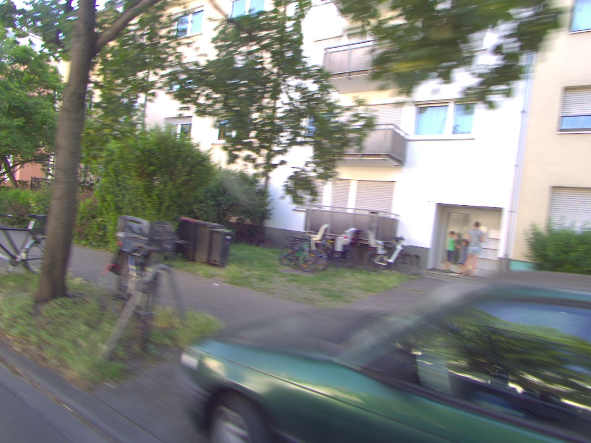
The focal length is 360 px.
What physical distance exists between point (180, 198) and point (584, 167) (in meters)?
10.8

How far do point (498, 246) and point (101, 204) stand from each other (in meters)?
12.1

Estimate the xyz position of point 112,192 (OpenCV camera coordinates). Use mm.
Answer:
(-4803, -735, 9943)

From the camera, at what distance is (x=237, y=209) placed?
44.8ft

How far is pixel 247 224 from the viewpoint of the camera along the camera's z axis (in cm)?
1659

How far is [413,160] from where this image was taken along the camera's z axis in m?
12.5

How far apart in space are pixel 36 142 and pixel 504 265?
18.4 meters

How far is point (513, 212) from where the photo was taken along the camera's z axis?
34.4 feet

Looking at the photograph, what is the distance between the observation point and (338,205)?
14.2 meters

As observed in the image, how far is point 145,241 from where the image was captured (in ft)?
14.4

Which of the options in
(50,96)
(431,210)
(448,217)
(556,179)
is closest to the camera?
(556,179)

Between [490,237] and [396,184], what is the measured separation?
3.61 metres

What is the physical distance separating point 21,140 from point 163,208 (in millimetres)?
10652

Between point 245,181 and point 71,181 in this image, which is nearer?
point 71,181

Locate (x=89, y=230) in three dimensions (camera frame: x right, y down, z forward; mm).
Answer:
(-5839, 249, 10756)

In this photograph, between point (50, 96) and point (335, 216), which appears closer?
point (335, 216)

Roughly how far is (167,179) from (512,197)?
31.4 ft

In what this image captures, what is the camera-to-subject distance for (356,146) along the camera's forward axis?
20.4ft

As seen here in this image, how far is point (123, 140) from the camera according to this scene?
7.09m

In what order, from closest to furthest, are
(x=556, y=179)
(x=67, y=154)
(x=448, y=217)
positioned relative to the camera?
(x=67, y=154) → (x=556, y=179) → (x=448, y=217)

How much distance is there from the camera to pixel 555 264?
8992 mm

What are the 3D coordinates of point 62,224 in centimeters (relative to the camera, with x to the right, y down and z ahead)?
(-292, 4, 477)

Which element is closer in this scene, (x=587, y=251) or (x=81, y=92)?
(x=81, y=92)
